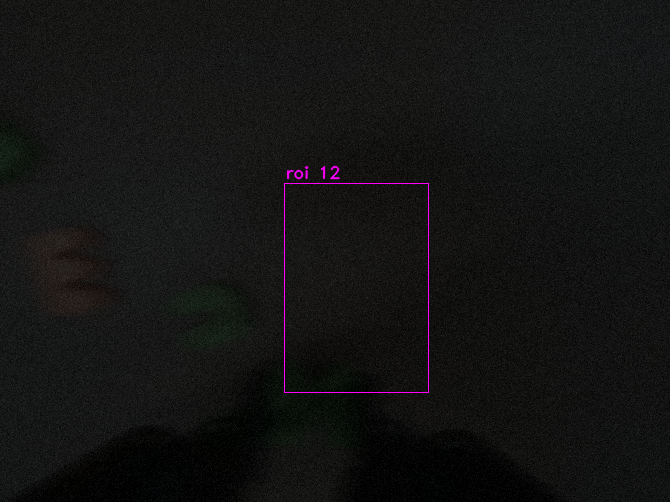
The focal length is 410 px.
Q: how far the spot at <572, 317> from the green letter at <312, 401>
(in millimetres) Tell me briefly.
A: Roughly 111mm.
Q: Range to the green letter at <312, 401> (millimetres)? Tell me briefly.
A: The depth is 153mm.
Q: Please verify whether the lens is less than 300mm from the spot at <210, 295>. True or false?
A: True
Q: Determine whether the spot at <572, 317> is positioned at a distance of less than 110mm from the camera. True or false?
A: False
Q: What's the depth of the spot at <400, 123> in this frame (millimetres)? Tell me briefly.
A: Looks like 154mm.
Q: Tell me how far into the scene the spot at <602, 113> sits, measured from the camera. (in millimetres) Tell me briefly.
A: It's about 156mm away.
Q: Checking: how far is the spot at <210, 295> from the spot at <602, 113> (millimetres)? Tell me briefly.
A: It comes to 166mm.
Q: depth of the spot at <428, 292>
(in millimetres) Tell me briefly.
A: Around 163mm.
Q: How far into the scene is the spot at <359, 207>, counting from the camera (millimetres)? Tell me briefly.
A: The camera is 158mm from the spot at <359, 207>.
